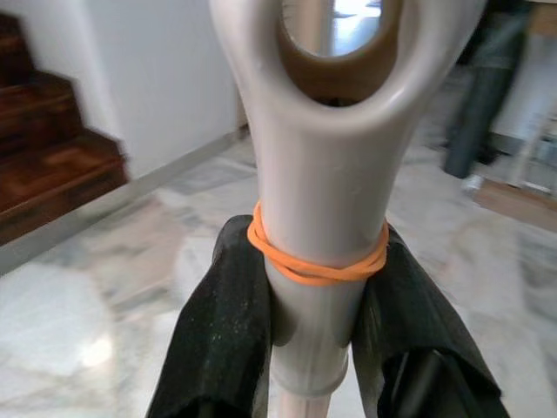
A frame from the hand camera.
At what distance from the camera does the point at (96, 360) appear?
[A] 84.4 cm [B] 29.5 cm [C] 49.9 cm

A

At what distance from the camera does the point at (353, 259) appear?
[A] 14.1 cm [B] 21.3 cm [C] 6.2 cm [D] 9.4 cm

C

At what distance from the camera does the point at (116, 348) appear?
[A] 177.5 cm [B] 86.6 cm [C] 746.1 cm [D] 363.9 cm

B

At what distance from the camera does the point at (372, 131) appear?
[A] 1.6 cm [B] 3.4 cm [C] 7.2 cm

C

